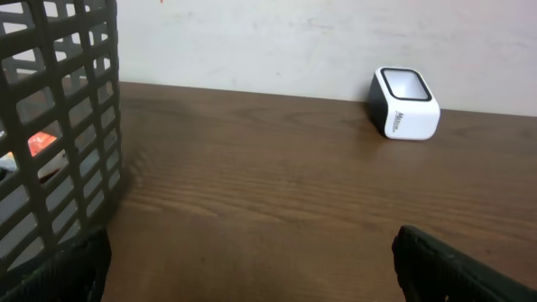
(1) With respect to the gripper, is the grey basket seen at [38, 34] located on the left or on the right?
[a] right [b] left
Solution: [b]
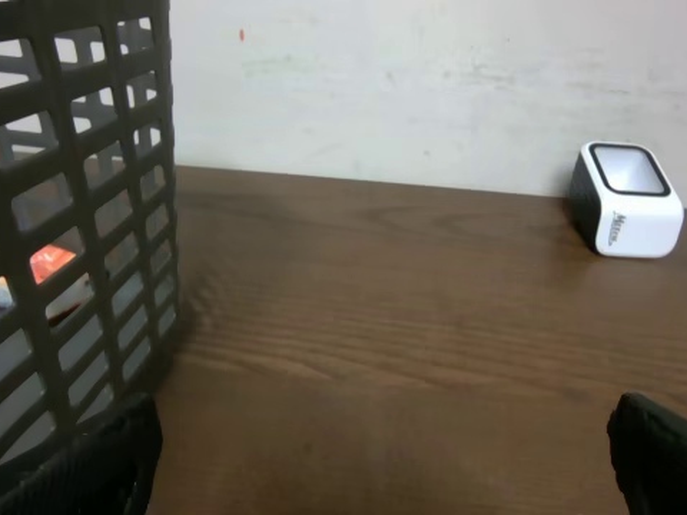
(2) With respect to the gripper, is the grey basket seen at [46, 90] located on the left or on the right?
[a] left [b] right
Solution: [a]
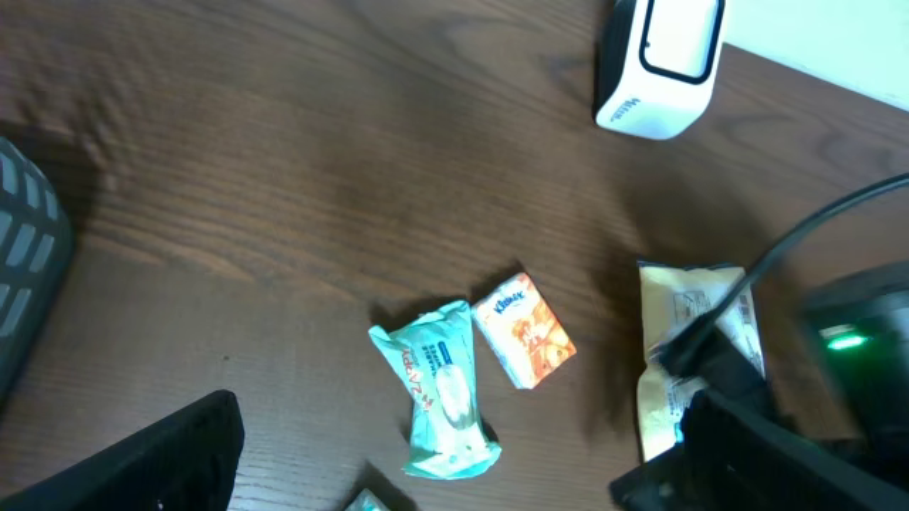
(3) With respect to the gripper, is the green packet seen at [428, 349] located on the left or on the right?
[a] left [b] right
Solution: [a]
